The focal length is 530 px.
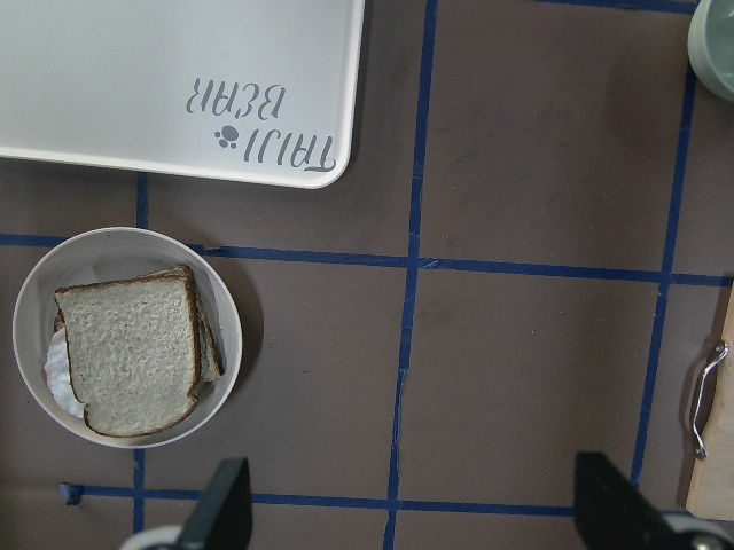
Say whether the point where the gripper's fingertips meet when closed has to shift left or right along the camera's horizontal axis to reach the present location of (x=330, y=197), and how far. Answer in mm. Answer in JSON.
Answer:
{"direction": "left", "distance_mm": 46}

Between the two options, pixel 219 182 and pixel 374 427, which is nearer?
pixel 219 182

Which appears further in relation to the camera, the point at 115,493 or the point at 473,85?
the point at 115,493

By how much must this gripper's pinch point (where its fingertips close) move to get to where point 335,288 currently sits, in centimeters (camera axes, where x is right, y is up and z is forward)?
(-4.3, 4.6, 33.1)

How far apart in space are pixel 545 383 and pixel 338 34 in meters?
0.369

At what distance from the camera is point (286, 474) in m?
0.516

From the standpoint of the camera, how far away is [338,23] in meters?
0.457

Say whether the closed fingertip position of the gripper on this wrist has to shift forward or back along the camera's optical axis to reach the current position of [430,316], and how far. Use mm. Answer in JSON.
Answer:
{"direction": "forward", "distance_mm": 337}

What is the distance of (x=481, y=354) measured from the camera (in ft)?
1.652

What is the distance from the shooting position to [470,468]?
0.519 meters

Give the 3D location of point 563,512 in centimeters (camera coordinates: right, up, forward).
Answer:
(19.3, -23.6, 52.8)

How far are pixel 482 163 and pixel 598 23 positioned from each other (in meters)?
0.155

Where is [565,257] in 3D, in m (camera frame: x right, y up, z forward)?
(0.181, 0.016, 0.493)

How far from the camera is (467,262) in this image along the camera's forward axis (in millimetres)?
491

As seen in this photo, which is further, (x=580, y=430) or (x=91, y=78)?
(x=580, y=430)

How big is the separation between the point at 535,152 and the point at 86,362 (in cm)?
43.0

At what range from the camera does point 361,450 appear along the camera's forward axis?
51.4 centimetres

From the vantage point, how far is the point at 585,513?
0.455 ft

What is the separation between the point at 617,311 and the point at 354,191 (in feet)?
0.885

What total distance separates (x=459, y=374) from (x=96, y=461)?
1.173ft

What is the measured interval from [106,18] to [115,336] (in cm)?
27.1

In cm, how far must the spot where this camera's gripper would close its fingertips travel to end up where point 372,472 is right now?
38.2

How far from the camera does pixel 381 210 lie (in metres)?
0.482

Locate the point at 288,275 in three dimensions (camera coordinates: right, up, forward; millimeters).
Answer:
(-74, 0, 489)

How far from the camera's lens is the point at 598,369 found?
1.667 ft
